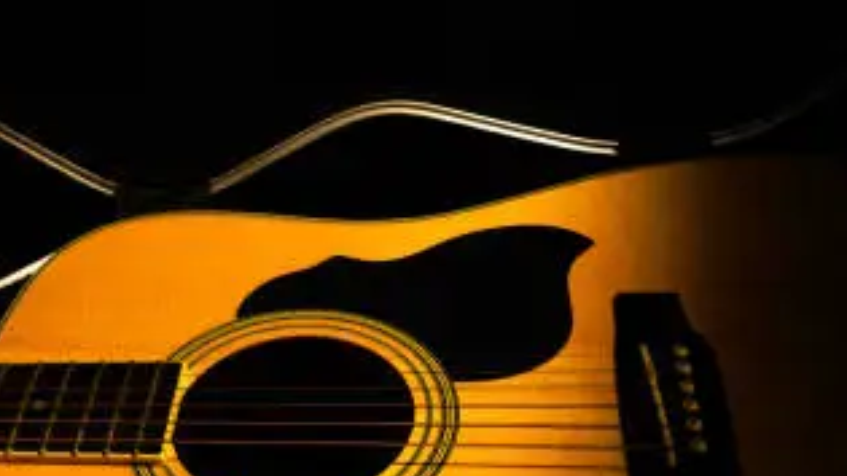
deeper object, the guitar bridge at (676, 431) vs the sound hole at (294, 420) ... the sound hole
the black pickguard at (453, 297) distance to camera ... 0.43 m
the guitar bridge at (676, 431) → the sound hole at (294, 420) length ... 0.16 m
